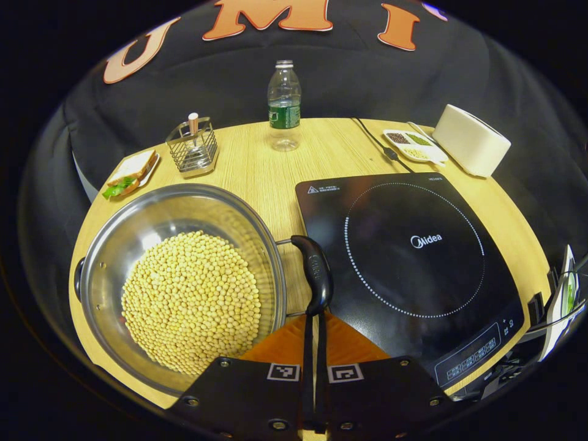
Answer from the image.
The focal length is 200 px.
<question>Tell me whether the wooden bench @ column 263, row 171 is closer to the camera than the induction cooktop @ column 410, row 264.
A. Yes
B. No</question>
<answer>B.</answer>
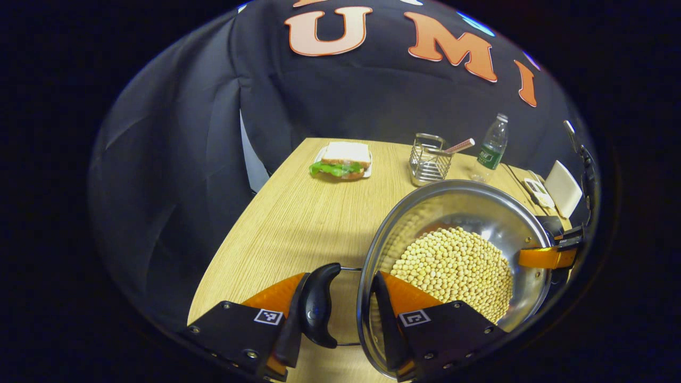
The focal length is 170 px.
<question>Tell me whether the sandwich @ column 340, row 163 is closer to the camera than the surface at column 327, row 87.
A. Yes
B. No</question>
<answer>A.</answer>
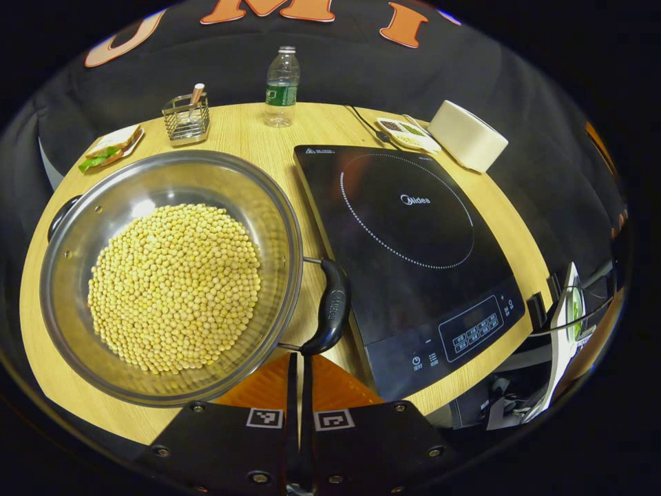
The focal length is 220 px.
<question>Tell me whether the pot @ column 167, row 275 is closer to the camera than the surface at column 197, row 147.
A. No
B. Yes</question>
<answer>B.</answer>
